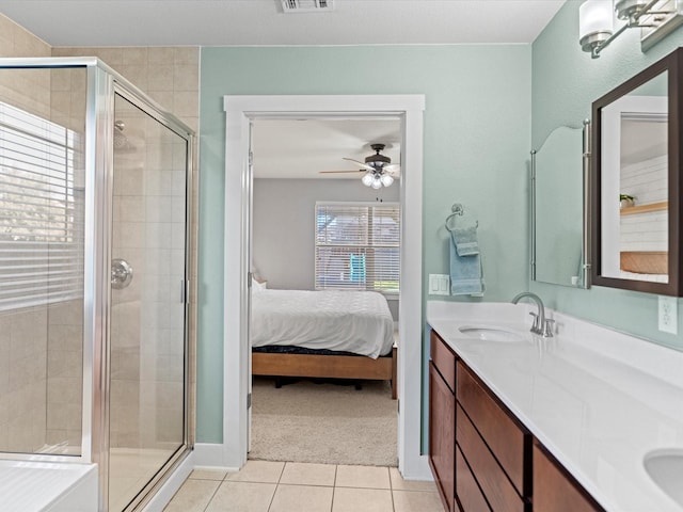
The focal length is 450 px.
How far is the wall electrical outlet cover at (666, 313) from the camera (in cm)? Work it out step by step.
Opposite edges: (668, 296), (667, 333)
Real span: about 11.8 cm
Span in pixels = sqrt((668 - 667)^2 + (333 - 296)^2) = 37 px
Depth = focal length * real span / span in pixels = 450 * 11.8 / 37 = 143.5 cm
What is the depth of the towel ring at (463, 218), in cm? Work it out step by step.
Opposite edges: (444, 222), (479, 222)
Real span: about 20.0 cm
Span in pixels = 479 - 444 = 35 px
Depth = focal length * real span / span in pixels = 450 * 20.0 / 35 = 257.1 cm
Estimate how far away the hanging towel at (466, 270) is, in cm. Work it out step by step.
Opposite edges: (452, 237), (457, 296)
Real span: about 32.4 cm
Span in pixels = sqrt((457 - 452)^2 + (296 - 237)^2) = 59 px
Depth = focal length * real span / span in pixels = 450 * 32.4 / 59 = 247.1 cm
